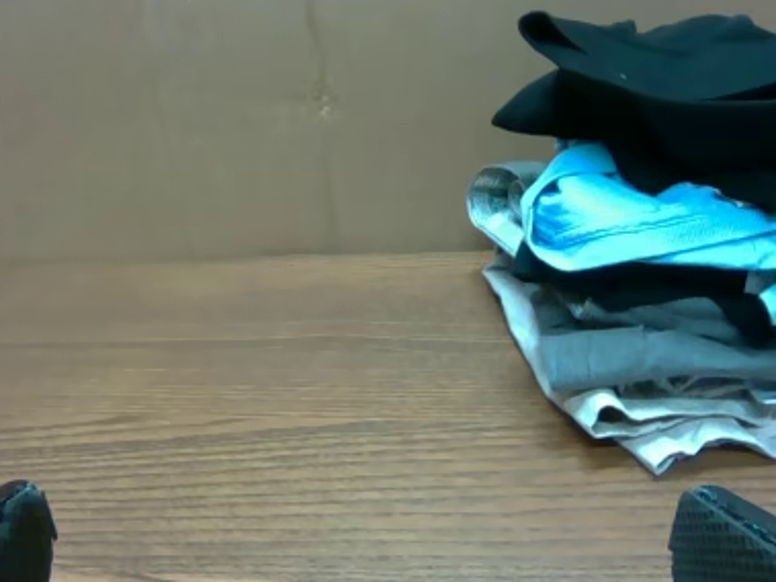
To center the gripper on the cloth located at (x=727, y=105), go left or right?
Answer: right
What is the forward (approach-axis) distance from the jaw tips to the cloth located at (x=727, y=105)?
Answer: 8.9 inches
